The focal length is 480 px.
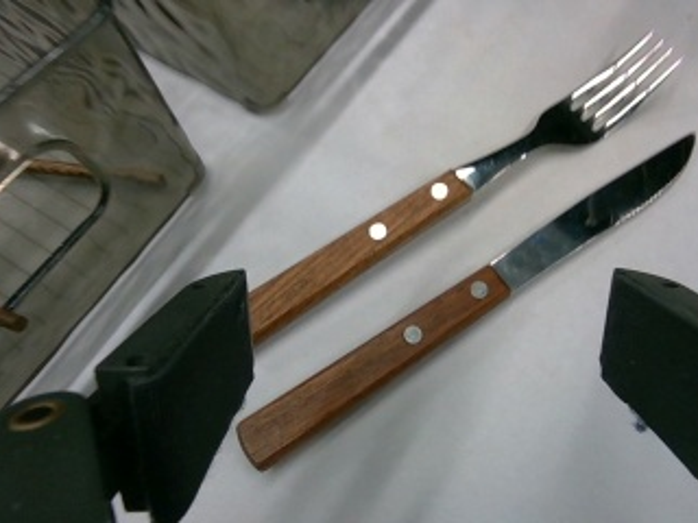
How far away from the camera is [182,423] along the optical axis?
7.2cm

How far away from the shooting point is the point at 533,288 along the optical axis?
163 millimetres

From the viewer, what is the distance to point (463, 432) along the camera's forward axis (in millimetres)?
147

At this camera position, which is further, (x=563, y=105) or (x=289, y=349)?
(x=563, y=105)

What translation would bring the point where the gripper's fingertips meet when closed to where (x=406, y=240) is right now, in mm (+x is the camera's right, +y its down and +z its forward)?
(1, -15, 56)

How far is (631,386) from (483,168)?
10.7cm

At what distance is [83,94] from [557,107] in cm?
16.8

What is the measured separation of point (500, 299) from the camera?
15.6 centimetres

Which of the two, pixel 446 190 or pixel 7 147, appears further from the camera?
pixel 446 190

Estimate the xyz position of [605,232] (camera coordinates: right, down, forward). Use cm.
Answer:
(9.6, -1.1, 16.8)

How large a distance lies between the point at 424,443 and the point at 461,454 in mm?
12

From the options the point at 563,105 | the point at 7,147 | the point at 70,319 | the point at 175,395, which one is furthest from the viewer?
the point at 563,105

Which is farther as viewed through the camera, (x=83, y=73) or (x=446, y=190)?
(x=446, y=190)

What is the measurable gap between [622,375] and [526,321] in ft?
0.24

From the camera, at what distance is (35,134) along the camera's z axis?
12.4 centimetres

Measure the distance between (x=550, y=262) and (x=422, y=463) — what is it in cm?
8.1

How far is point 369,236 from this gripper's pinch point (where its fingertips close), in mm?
57

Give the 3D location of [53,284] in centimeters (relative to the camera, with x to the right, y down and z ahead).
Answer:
(-9.0, 0.7, 15.3)

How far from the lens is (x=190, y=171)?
0.18m

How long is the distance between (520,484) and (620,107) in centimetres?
15.5

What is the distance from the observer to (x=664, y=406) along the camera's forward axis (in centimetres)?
7.7

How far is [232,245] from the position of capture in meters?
0.18

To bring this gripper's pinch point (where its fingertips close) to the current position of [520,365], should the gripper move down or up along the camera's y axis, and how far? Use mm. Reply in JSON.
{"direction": "down", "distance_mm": 27}

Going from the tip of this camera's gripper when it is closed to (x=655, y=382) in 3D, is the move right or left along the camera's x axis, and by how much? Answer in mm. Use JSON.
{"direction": "right", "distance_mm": 34}

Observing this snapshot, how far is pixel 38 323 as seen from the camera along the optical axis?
0.508ft

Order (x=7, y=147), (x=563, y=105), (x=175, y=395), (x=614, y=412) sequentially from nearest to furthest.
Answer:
(x=175, y=395) < (x=7, y=147) < (x=614, y=412) < (x=563, y=105)

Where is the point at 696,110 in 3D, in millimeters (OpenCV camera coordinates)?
(147, -64, 187)
